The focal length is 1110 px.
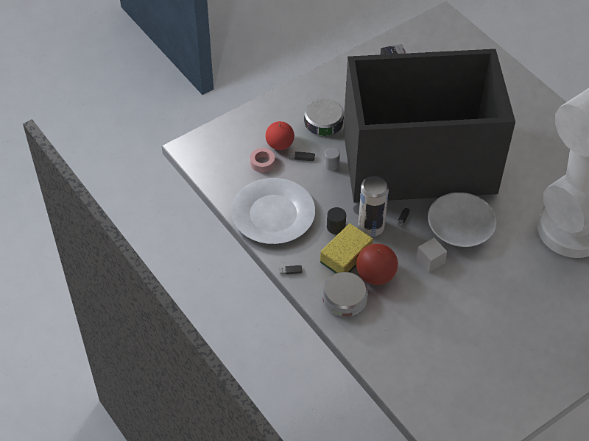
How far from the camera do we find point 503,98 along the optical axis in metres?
2.155

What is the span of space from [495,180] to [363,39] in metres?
1.647

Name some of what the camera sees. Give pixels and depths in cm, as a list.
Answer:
- cylinder (336, 220): 219.5 cm

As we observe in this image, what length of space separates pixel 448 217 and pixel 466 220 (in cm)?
3.6

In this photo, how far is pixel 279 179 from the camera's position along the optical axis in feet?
7.529

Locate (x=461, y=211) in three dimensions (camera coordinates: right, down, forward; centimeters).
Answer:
(34.0, -1.9, 225.8)

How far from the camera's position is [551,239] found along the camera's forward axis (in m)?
2.184

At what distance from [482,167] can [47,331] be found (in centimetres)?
142.7

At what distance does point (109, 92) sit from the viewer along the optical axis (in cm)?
364.1

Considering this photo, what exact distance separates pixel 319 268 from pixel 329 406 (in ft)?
2.845

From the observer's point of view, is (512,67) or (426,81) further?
(512,67)

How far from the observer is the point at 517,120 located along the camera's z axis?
2.419 metres

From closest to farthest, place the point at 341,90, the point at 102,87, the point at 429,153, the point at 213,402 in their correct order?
the point at 213,402 → the point at 429,153 → the point at 341,90 → the point at 102,87

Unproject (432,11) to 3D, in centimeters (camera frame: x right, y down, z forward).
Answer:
(32.7, -49.6, 263.2)

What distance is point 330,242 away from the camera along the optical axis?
2.167m

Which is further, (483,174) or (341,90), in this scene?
(341,90)

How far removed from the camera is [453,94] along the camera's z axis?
2318 mm

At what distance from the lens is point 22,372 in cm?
300.2
